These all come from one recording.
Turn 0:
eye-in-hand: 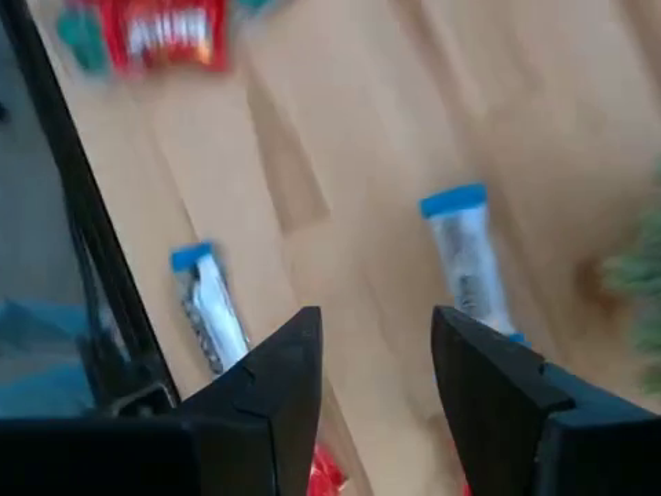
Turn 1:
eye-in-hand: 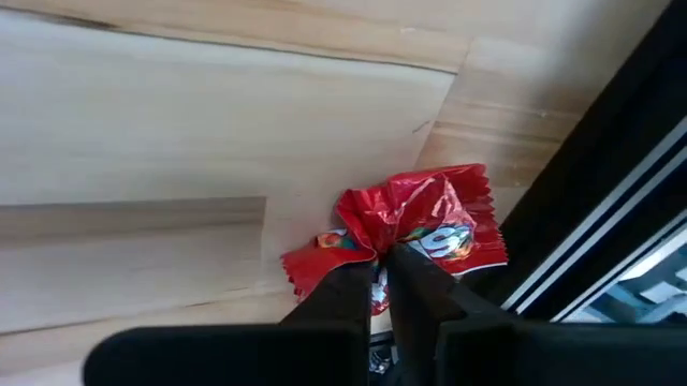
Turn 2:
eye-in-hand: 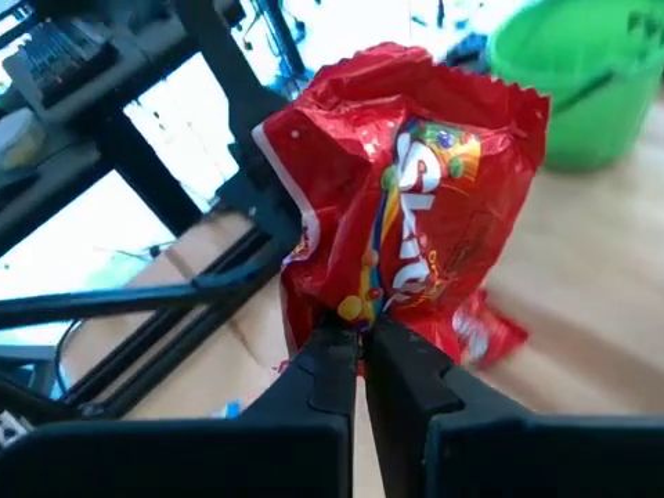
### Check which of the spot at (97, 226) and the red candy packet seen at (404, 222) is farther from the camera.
spot at (97, 226)

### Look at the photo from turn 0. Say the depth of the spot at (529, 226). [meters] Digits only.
0.238

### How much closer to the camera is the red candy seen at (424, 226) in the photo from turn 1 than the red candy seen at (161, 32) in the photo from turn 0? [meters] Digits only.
0.155

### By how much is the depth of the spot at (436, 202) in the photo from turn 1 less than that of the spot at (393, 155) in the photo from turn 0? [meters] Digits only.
0.149

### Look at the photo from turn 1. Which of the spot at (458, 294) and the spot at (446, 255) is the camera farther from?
spot at (446, 255)

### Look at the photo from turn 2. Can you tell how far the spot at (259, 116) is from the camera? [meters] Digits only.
0.446

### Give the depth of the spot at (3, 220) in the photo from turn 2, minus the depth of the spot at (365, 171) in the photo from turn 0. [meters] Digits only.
0.498

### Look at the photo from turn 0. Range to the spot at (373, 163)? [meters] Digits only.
0.254

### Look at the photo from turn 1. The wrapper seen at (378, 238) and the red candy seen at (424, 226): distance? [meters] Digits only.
0.014

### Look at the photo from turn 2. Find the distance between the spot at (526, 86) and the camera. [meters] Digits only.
0.399

